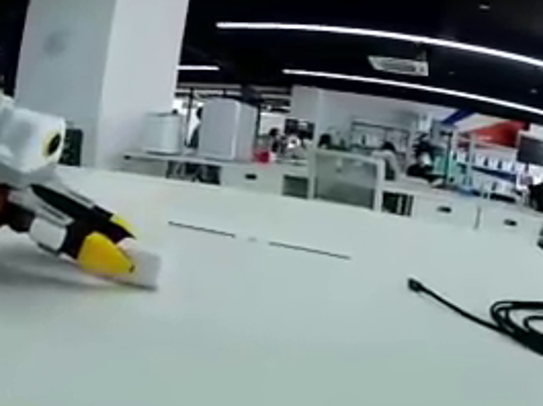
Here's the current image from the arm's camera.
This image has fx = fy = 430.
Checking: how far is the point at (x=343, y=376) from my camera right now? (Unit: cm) Its depth is about 27 cm.
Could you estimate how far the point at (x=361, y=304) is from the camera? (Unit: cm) About 41 cm from the camera.
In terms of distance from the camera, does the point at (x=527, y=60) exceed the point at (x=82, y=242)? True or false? true
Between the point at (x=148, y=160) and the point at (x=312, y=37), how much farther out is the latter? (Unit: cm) Approximately 211 cm.
